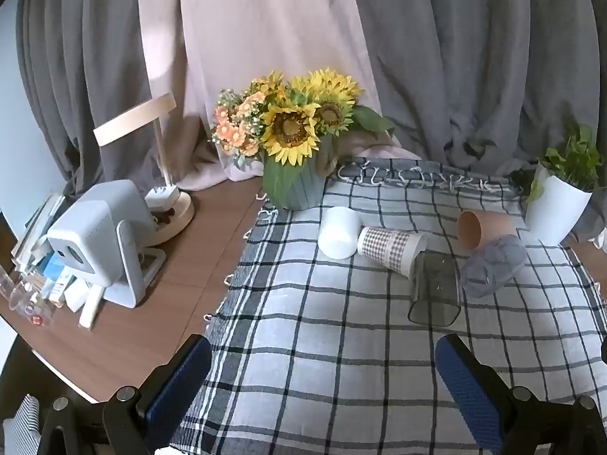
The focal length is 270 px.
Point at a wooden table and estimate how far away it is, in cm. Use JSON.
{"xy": [149, 335], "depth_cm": 35.4}
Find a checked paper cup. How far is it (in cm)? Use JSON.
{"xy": [391, 246], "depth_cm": 38.1}
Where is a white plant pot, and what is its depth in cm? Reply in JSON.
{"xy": [555, 211], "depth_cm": 38.4}
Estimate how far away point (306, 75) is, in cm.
47.4
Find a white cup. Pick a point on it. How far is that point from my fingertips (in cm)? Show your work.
Where the fingertips would meet: at (322, 330), depth ~ 13.1 cm
White cup: at (339, 233), depth ~ 40.8 cm
Forward = object depth - fingertip depth = 40.8 - 13.1 = 27.7 cm
Right of the fingertips ~ 2.4 cm
Down from the fingertips ~ -7.3 cm
Total distance = sqrt(forward**2 + right**2 + down**2) = sqrt(27.7**2 + 2.4**2 + (-7.3)**2) = 28.7 cm
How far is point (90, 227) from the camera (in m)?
0.276
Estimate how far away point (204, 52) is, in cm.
39.2
